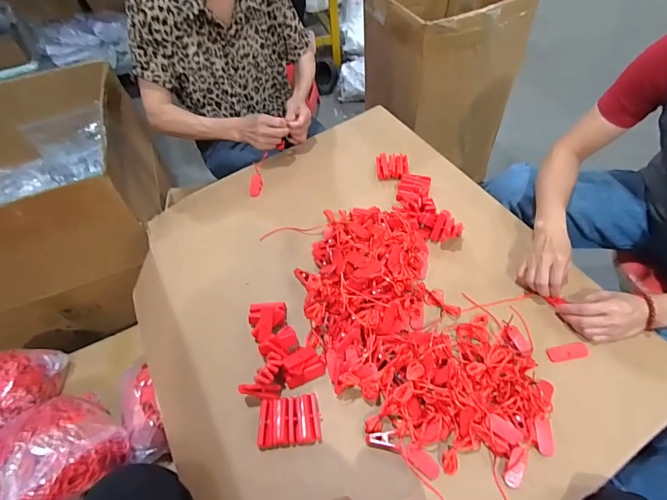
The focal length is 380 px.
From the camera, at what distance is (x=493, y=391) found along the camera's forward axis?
0.531 meters

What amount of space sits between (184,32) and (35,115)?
67.8 centimetres

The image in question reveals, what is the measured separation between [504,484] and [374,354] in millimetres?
231

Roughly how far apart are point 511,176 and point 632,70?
0.822ft

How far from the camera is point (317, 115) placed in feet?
5.623

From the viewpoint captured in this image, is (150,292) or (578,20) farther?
(578,20)

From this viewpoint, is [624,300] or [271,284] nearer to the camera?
[624,300]

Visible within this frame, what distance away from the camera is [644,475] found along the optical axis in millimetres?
668

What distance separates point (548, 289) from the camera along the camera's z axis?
0.594 metres

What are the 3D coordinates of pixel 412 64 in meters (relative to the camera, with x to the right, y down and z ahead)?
(0.200, -0.472, 0.955)

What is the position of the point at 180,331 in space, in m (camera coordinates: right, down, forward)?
(-0.262, 0.140, 0.658)

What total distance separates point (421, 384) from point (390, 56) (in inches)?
34.39

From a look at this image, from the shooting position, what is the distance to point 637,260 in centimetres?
80.5

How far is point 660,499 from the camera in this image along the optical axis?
0.641m

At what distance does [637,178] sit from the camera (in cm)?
76.6

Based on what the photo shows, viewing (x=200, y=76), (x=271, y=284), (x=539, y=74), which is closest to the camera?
(x=271, y=284)

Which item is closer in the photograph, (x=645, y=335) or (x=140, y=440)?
(x=645, y=335)

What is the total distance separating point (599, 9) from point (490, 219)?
74.27 inches

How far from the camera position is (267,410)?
0.547 meters

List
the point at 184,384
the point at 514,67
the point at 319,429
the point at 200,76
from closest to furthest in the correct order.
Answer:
1. the point at 319,429
2. the point at 184,384
3. the point at 200,76
4. the point at 514,67

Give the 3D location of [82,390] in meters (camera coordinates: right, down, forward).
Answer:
(-0.548, 0.307, 0.844)

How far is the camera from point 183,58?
857 mm

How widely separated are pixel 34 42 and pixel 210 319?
207.6 cm
